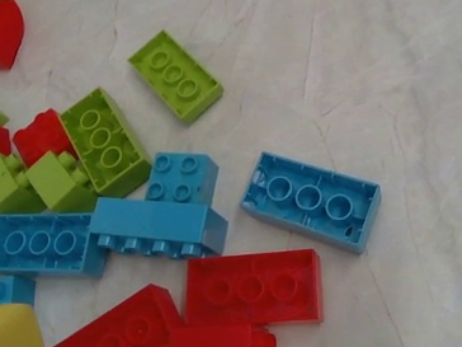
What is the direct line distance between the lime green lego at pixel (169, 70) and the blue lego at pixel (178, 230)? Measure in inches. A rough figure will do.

About 4 in.

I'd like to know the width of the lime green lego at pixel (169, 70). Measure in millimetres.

Around 31 mm across.

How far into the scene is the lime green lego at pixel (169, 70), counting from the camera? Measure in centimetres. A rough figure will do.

The lime green lego at pixel (169, 70) sits about 31 cm away.

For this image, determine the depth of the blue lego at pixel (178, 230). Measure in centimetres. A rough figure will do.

Looks like 24 cm.

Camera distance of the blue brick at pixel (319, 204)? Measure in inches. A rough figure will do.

The camera is 10 in from the blue brick at pixel (319, 204).

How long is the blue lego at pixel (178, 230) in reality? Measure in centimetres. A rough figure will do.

It measures roughly 7 cm.

